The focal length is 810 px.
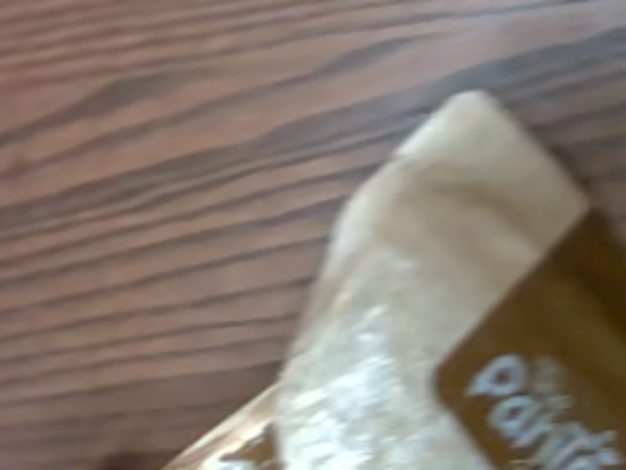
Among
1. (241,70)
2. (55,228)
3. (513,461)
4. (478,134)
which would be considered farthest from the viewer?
(55,228)

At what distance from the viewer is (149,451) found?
0.256 metres

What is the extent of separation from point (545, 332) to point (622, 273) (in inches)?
1.18

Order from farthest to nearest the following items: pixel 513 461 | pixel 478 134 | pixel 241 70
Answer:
pixel 241 70 → pixel 478 134 → pixel 513 461

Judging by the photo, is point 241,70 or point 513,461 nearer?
point 513,461

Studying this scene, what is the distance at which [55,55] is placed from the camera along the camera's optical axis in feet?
0.793

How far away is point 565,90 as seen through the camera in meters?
0.196

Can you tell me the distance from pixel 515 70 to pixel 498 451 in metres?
0.094

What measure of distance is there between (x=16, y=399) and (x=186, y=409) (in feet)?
0.194

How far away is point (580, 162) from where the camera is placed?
198mm

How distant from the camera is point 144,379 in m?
0.252

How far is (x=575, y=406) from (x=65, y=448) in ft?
0.541

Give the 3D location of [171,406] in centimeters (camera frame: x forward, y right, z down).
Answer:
(25.0, -4.1, 5.2)

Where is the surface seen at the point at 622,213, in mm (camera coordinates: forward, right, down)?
(196, 79, -5)

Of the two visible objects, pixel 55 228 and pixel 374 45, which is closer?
pixel 374 45

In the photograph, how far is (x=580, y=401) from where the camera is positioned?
0.181m

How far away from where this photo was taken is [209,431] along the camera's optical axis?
0.781 ft

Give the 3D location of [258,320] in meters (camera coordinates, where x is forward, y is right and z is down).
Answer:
(0.236, -0.015, 0.025)

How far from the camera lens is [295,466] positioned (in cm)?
20.2

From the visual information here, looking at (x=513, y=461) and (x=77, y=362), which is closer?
(x=513, y=461)

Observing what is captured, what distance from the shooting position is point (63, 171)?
24.8 cm

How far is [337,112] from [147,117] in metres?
0.056

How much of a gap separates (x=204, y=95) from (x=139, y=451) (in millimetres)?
112
